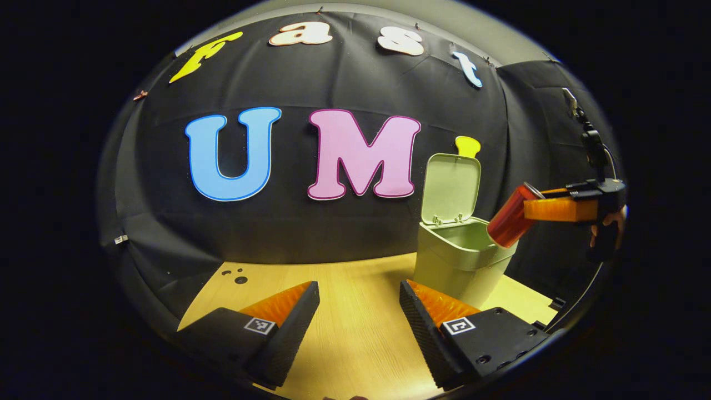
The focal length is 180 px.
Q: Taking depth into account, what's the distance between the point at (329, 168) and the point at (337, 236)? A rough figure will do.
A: 11 inches.
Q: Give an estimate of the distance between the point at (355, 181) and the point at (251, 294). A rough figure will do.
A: 22 inches.
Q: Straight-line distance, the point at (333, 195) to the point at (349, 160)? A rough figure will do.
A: 5 inches.
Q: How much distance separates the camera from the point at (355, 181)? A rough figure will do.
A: 21 inches.
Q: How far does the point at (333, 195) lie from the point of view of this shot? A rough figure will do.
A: 21 inches.
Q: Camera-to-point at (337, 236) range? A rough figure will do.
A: 24 inches.
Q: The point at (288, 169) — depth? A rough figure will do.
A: 19 inches.
